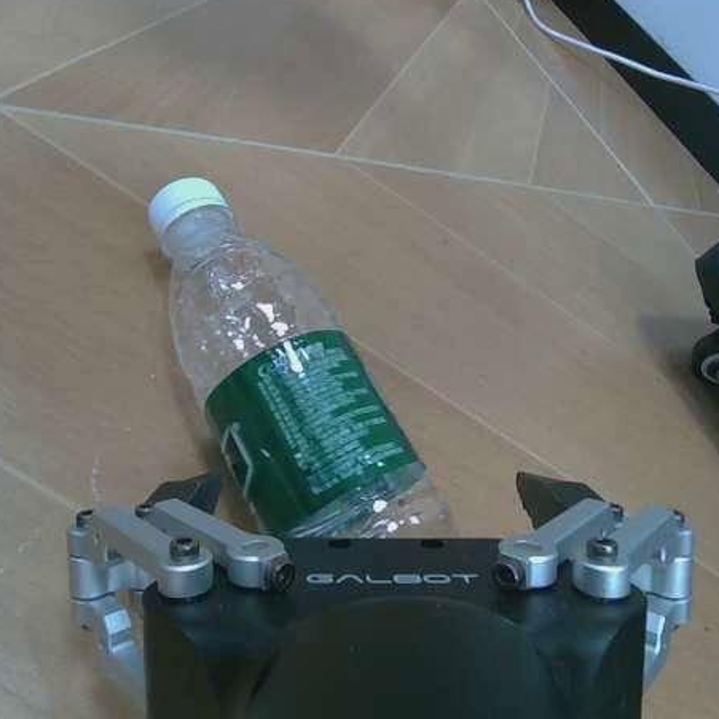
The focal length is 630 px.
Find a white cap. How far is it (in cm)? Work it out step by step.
Position in the image: (185, 193)
Opposite edges: (149, 218), (215, 186)
Span in the image = sqrt((215 - 149)^2 + (218 - 186)^2) = 73 px
Actual span: about 3.0 cm
Depth = focal length * actual span / span in the image = 630 * 3.0 / 73 = 25.9 cm
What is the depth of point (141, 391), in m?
0.239
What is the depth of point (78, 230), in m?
0.270
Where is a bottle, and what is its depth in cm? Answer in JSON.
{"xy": [321, 456], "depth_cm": 18.4}
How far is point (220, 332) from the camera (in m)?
0.207
